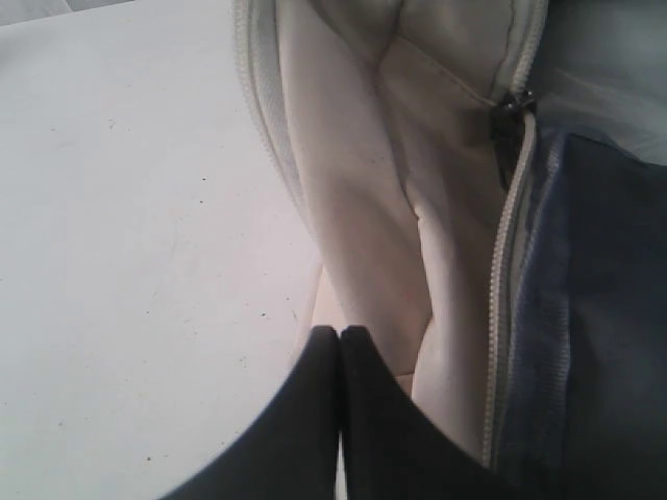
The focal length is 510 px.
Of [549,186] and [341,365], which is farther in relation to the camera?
[549,186]

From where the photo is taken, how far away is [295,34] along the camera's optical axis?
139mm

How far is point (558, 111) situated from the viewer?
25.8 centimetres

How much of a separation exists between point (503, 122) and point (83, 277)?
0.28m

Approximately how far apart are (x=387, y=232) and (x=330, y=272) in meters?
0.02

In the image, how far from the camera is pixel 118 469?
0.23 meters

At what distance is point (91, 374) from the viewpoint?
273 millimetres

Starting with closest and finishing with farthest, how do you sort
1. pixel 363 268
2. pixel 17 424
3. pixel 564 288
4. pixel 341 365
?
pixel 341 365 < pixel 564 288 < pixel 363 268 < pixel 17 424

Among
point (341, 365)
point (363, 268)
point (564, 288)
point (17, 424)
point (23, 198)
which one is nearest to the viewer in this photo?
point (341, 365)

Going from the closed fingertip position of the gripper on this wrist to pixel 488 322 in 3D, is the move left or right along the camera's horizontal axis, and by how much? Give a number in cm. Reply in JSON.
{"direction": "right", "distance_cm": 3.9}

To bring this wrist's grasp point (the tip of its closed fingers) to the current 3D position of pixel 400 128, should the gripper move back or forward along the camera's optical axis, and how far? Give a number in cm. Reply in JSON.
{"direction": "forward", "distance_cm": 3.7}

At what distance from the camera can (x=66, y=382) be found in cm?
27.2

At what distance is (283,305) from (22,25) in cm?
68.5

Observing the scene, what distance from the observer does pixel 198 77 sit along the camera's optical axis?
1.647ft

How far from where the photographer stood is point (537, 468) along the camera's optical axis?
0.11 metres

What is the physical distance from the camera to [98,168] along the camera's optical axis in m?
0.42

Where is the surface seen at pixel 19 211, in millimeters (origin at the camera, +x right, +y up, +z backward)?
(-238, 11, -395)

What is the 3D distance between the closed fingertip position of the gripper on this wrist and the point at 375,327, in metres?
0.03

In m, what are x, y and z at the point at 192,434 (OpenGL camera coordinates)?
(-0.064, -0.096, -0.237)

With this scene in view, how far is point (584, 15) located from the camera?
0.949 ft

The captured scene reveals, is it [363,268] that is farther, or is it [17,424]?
[17,424]

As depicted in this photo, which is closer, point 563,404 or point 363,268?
point 563,404

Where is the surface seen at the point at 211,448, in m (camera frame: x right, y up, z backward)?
(-0.054, -0.099, -0.231)

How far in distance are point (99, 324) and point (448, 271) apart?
0.770 ft

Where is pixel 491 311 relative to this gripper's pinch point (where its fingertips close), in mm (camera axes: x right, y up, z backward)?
(36, 11, -4)

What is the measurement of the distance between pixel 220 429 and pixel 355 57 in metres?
0.18

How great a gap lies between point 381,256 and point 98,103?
451 millimetres
